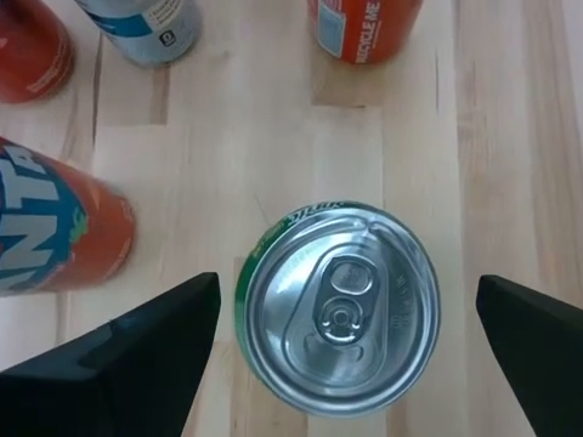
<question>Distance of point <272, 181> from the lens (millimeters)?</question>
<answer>Close to 237 millimeters.</answer>
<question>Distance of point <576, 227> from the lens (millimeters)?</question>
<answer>Close to 223 millimeters.</answer>
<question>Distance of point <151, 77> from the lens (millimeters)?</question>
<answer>Close to 249 millimeters.</answer>
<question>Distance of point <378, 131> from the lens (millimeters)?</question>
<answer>Close to 237 millimeters.</answer>
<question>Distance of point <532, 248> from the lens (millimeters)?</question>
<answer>Close to 223 millimeters.</answer>
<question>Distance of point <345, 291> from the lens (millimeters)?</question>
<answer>Close to 102 millimeters.</answer>
